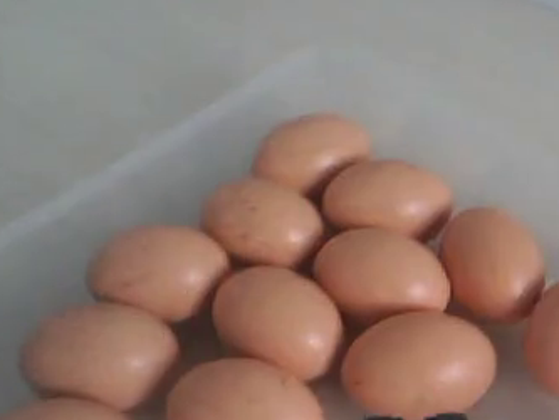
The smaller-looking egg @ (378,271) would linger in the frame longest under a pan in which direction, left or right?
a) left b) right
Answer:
b)
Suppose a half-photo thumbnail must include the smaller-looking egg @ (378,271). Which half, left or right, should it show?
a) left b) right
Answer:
b)
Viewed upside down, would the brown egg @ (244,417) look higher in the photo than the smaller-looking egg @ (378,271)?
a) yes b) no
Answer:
a)
